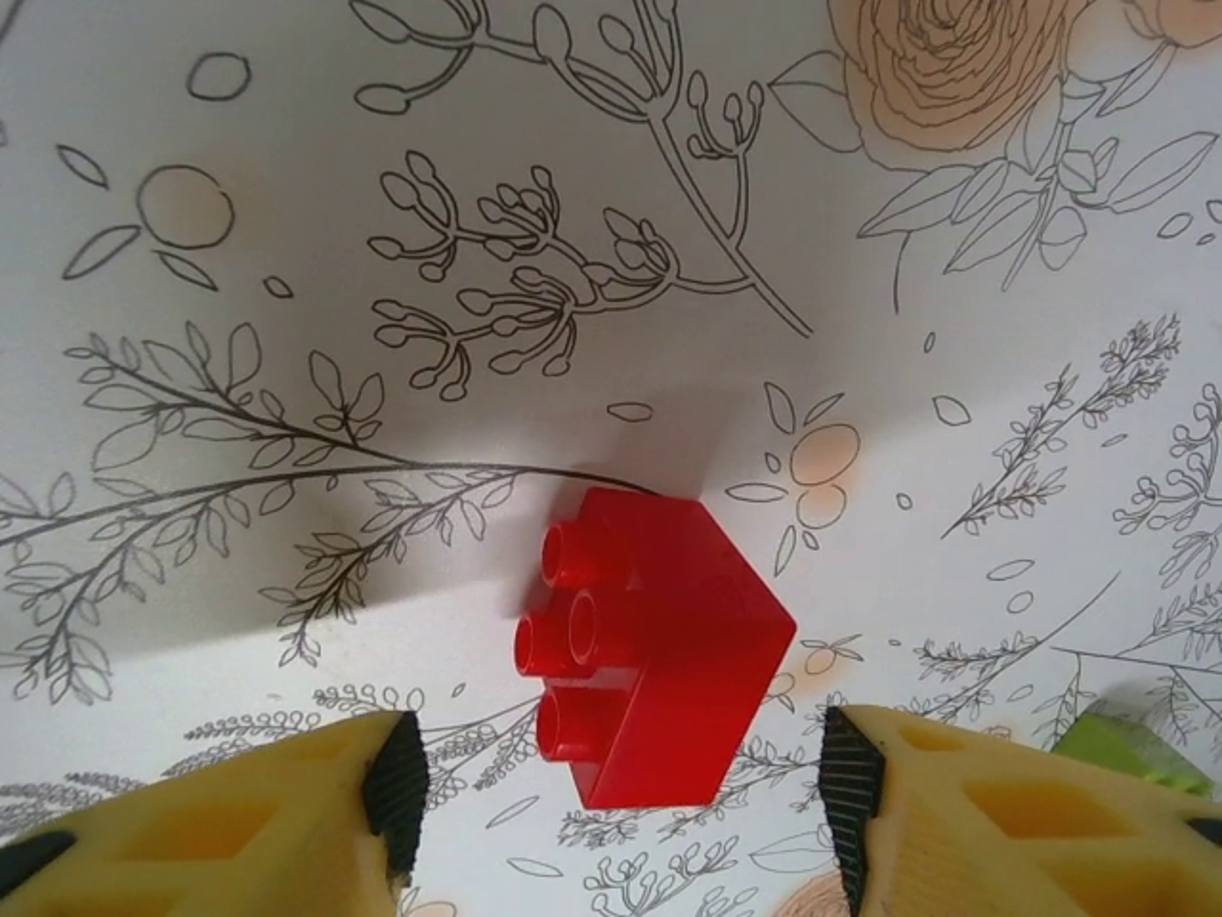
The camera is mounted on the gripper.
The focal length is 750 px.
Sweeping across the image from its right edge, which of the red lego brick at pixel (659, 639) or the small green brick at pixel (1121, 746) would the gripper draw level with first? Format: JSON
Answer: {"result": "the small green brick"}
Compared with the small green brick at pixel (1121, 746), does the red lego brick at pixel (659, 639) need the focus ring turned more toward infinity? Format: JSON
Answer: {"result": "no"}
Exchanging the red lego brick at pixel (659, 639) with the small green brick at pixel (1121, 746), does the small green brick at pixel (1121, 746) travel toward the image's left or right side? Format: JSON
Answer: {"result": "left"}
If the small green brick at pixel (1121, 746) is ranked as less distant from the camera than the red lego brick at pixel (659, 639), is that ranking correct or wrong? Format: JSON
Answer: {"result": "wrong"}
